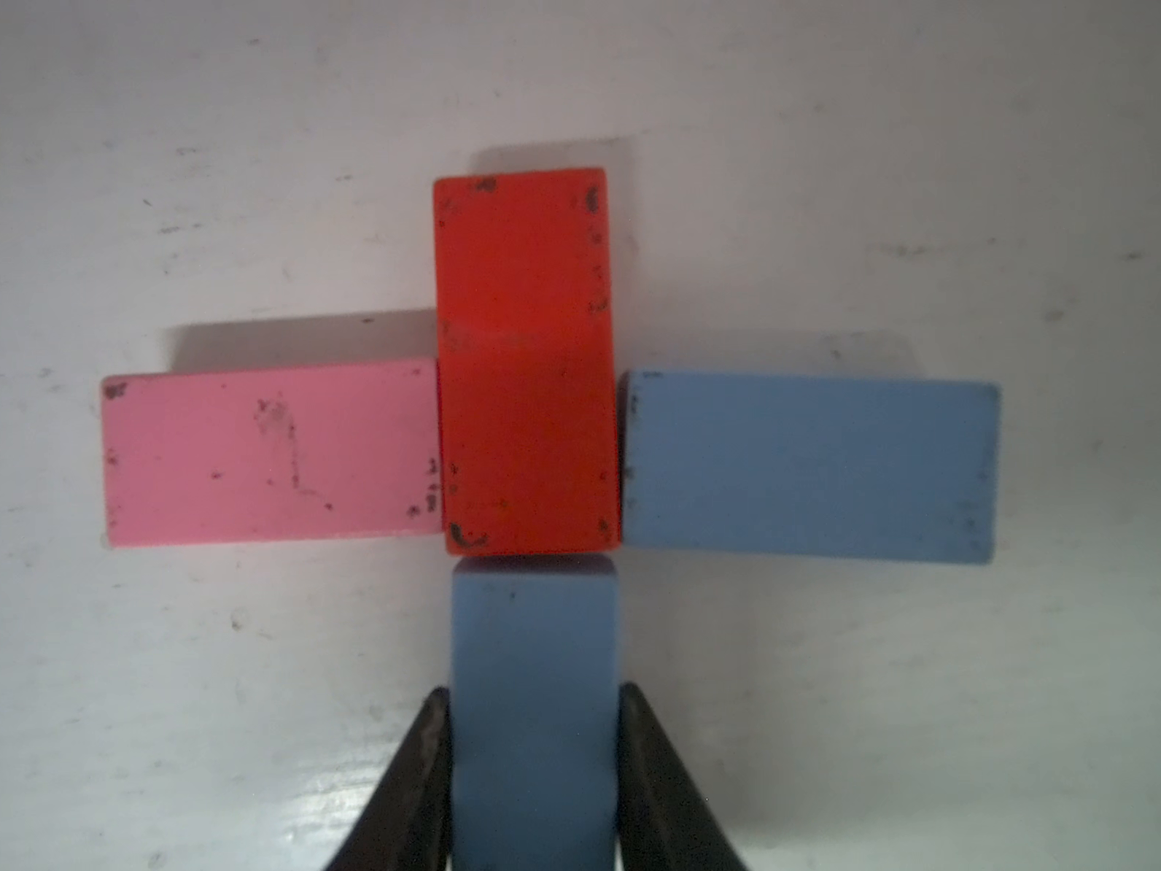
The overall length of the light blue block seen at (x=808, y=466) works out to 2.4 inches.
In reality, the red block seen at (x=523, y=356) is 1.2 inches wide.
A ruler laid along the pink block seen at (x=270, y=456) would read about 2.3 inches.
